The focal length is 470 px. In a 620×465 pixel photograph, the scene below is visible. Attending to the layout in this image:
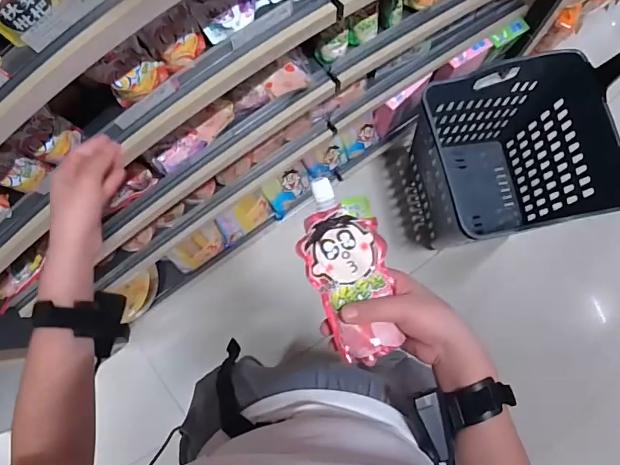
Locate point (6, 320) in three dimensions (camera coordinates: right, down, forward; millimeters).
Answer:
(-604, 166, 779)

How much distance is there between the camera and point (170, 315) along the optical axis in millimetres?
1329

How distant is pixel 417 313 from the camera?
0.41 metres

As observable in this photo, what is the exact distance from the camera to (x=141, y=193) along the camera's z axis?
2.600 ft

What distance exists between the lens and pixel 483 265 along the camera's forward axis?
4.612 ft

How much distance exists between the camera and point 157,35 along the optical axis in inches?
20.51

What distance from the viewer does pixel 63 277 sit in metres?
0.38

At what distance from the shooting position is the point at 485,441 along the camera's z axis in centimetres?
38.2

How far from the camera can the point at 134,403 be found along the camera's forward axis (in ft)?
4.46

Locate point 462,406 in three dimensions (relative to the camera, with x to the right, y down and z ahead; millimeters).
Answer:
(151, 152, 400)

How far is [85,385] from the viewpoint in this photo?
37.5 centimetres

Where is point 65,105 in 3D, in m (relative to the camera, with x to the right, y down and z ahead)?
(-0.338, -0.198, 0.592)
